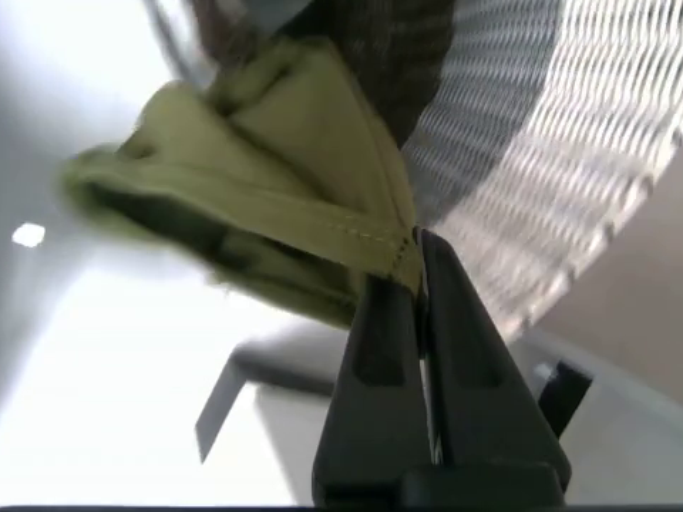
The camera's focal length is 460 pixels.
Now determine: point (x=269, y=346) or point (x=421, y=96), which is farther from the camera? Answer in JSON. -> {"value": "point (x=269, y=346)"}
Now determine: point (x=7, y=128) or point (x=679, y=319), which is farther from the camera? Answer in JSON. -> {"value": "point (x=679, y=319)"}
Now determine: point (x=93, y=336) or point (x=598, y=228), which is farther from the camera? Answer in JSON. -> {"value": "point (x=93, y=336)"}
